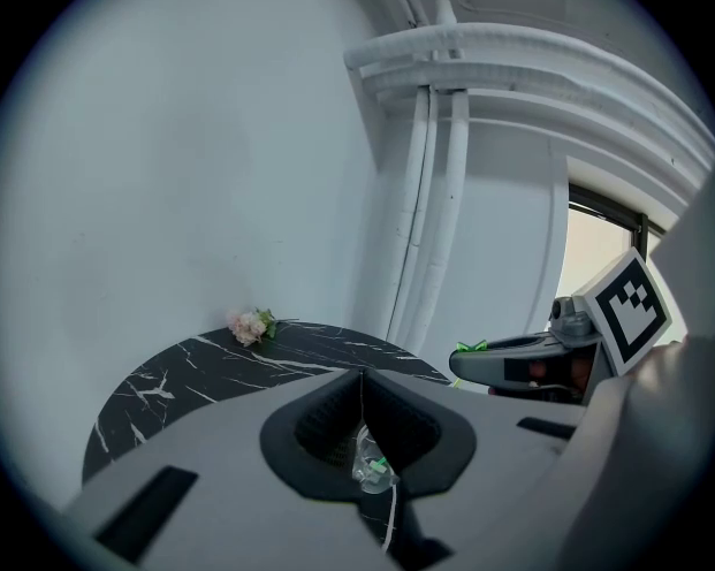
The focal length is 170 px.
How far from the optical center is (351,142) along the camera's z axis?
0.803m

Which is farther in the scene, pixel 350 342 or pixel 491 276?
pixel 491 276

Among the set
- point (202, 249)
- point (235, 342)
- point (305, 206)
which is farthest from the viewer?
point (305, 206)

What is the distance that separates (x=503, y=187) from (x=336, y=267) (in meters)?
1.097

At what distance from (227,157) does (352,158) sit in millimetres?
680

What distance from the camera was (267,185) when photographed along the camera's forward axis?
0.522 meters

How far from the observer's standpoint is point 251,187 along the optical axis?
47.6 centimetres

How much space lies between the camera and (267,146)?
1.531 ft

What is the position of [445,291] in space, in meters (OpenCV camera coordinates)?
(0.527, 0.038, 0.980)

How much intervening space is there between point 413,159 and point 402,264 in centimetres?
55.7

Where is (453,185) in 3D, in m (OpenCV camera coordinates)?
(0.441, -0.465, 0.683)

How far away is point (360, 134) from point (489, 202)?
0.853 m

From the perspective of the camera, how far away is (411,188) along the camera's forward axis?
78.6 cm

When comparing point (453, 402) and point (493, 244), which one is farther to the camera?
point (493, 244)

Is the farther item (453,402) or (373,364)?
(373,364)

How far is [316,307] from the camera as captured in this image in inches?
35.96

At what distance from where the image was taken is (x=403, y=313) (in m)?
0.886

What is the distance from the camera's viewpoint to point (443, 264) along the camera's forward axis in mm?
762

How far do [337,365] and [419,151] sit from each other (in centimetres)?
103.3

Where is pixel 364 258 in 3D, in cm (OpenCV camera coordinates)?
(4.8, -18.9, 119.7)

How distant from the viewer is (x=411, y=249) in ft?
2.684

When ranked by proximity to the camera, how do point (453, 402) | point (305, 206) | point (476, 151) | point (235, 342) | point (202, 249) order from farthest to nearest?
point (476, 151) > point (305, 206) > point (235, 342) > point (202, 249) > point (453, 402)

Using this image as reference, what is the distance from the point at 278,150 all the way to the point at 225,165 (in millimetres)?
207
